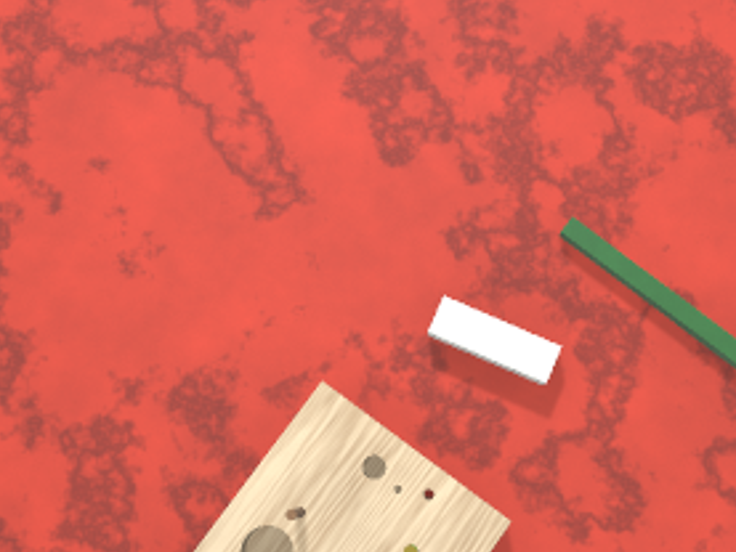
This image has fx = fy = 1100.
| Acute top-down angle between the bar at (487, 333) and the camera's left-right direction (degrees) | 24° |
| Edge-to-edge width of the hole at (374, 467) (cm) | 1.4 cm |
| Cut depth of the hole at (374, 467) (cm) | 1.6 cm |
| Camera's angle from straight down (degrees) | 11° |
